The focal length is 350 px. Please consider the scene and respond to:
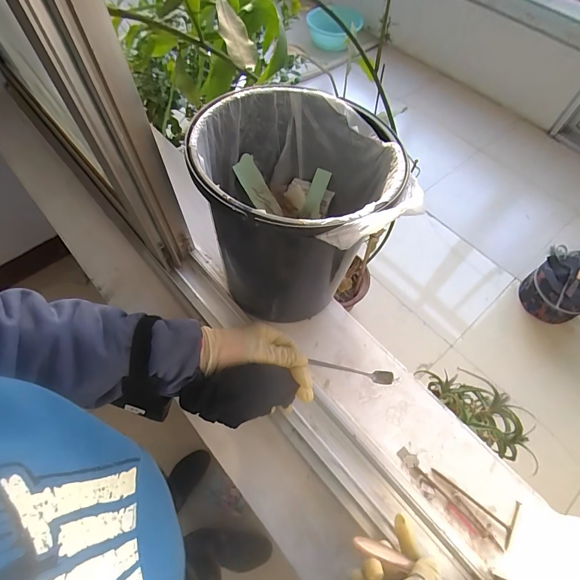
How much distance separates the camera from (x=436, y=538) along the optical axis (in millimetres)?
401

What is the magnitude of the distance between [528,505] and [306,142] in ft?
1.747

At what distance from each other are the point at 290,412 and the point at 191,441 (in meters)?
0.858

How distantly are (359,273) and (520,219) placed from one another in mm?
1218

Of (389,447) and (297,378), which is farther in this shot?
(389,447)

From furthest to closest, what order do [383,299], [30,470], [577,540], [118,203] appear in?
[383,299] → [118,203] → [577,540] → [30,470]

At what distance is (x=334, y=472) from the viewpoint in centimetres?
42.2

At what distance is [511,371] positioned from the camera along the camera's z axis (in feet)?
4.984

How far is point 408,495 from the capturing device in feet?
1.393

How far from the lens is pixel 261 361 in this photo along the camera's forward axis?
0.398 metres

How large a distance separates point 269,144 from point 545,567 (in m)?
0.580

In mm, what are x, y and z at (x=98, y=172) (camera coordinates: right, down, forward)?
(-302, -185, 549)

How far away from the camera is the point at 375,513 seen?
402mm

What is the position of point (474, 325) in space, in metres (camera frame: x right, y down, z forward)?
(0.806, 0.154, 1.522)

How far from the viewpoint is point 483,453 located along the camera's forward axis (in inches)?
17.85

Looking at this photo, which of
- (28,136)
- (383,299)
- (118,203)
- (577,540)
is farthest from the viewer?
(383,299)

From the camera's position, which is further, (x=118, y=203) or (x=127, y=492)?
(x=118, y=203)

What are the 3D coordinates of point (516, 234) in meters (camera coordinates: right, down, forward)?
(1.216, -0.301, 1.873)

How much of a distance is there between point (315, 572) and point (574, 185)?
90.56 inches

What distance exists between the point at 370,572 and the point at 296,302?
318 mm

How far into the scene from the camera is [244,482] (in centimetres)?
42.5

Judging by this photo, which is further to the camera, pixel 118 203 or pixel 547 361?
pixel 547 361

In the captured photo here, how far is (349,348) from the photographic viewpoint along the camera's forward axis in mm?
504
